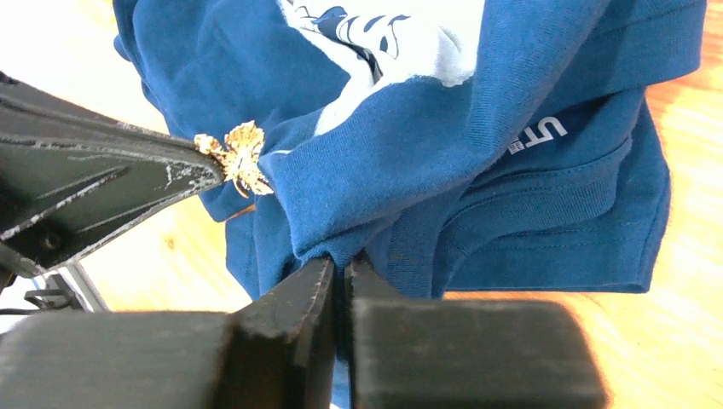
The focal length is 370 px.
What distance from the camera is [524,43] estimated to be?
106 mm

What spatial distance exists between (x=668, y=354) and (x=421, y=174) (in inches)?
4.93

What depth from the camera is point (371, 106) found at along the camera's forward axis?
120mm

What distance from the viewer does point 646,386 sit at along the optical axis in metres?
0.14

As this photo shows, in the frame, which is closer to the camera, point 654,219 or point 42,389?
point 42,389

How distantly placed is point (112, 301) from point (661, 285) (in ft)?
1.45

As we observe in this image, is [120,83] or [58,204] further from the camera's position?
[120,83]

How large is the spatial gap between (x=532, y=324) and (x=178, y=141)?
0.15 m

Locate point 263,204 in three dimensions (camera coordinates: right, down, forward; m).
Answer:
(-0.056, 0.001, 0.217)

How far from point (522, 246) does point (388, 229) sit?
0.07m

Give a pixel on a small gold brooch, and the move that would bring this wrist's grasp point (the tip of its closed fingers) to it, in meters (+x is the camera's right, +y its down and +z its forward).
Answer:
(239,157), offset (-0.046, -0.038, 0.009)

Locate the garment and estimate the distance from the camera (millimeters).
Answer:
[444, 153], 117 millimeters

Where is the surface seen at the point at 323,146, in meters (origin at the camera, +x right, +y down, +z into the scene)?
(-0.011, -0.018, 0.118)

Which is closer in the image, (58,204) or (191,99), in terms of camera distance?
(58,204)

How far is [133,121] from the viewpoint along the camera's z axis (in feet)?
1.20

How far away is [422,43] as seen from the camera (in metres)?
0.14

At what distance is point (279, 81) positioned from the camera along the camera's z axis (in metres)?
0.23

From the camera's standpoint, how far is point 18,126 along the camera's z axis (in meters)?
0.12

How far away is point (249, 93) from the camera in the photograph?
242mm
